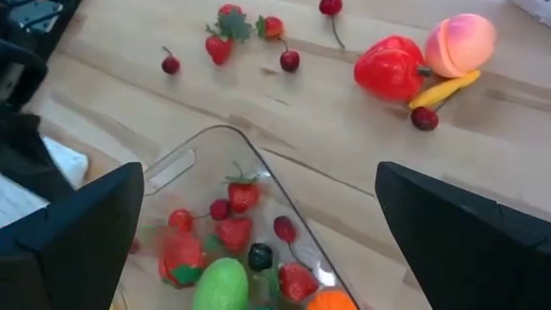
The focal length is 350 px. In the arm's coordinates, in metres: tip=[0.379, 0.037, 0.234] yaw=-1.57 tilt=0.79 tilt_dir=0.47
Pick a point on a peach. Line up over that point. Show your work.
Peach: pixel (461, 40)
Where the gripper would land: (357, 212)
Gap right in the image ≈ 0.105 m
Gap up in the image ≈ 0.139 m
Image right, in the arm's axes = (cos(yaw), sin(yaw)) = (cos(-1.57), sin(-1.57)) = (0.001, -1.000)
Image up, in the arm's axes = (-sin(yaw), cos(yaw)) = (1.000, 0.001)
Move = gap right × image right + gap up × image up = 0.105 × (0.001, -1.000) + 0.139 × (1.000, 0.001) = (0.139, -0.105) m
Target = tip + move = (0.379, 0.037) + (0.139, -0.105) = (0.518, -0.068) m
Length of the move = √(0.139² + (-0.105)²) = 0.174 m
Lined up before moving (within 0.02 m)? 0.174 ≥ 0.02, so no
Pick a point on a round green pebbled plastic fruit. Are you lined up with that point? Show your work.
Round green pebbled plastic fruit: pixel (221, 294)
Where the gripper would land: (357, 212)
Gap right in the image ≈ -0.112 m
Gap up in the image ≈ -0.068 m
Image right, in the arm's axes = (cos(yaw), sin(yaw)) = (cos(-1.57), sin(-1.57)) = (0.001, -1.000)
Image up, in the arm's axes = (-sin(yaw), cos(yaw)) = (1.000, 0.001)
Move = gap right × image right + gap up × image up = -0.112 × (0.001, -1.000) + (-0.068) × (1.000, 0.001) = (-0.068, 0.112) m
Target = tip + move = (0.379, 0.037) + (-0.068, 0.112) = (0.311, 0.149) m
Length of the move = √((-0.068)² + 0.112²) = 0.131 m
Lined up (within 0.02 m)? 0.131 ≥ 0.02, so no
